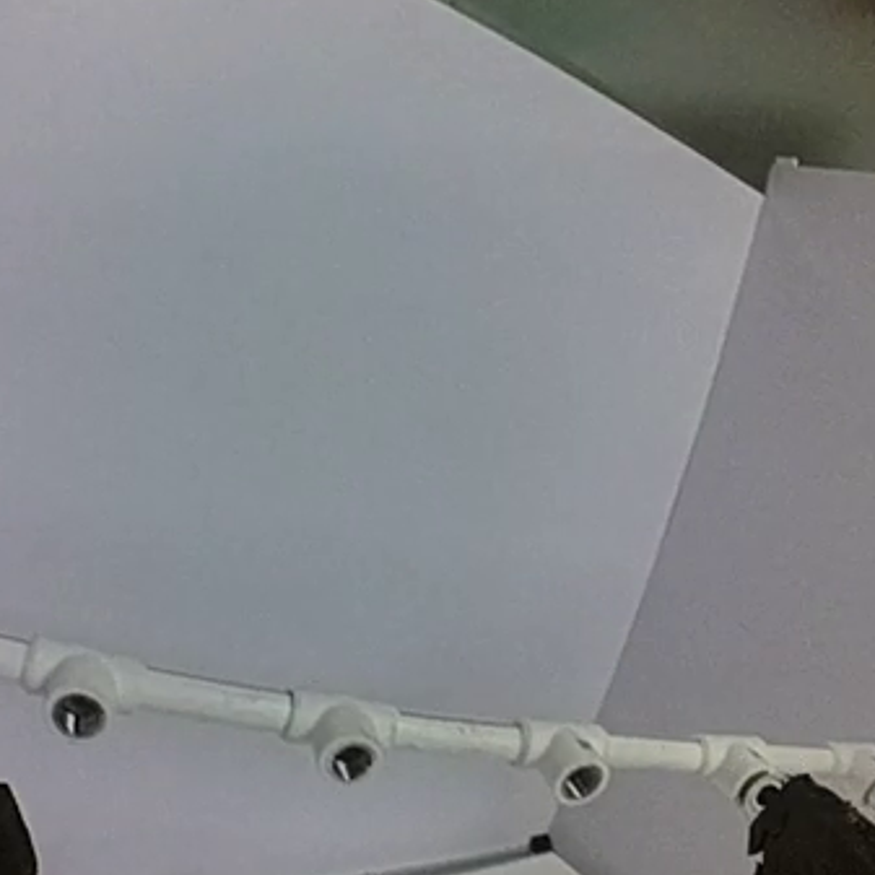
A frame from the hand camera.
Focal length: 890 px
Which way across the photo must the dark round socket at 76,712 be dragged so that it reaches the white tee fitting at 349,736? Select right or left.
A. left B. right
B. right
Is 7 inches of forward travel too little to carry the fingertips to the point where they line up with the dark round socket at 76,712?
A. No B. Yes
B. Yes
After a forward step of 7 inches, would the gripper's fingertips sit short of the white tee fitting at 349,736?
A. Yes B. No
A. Yes
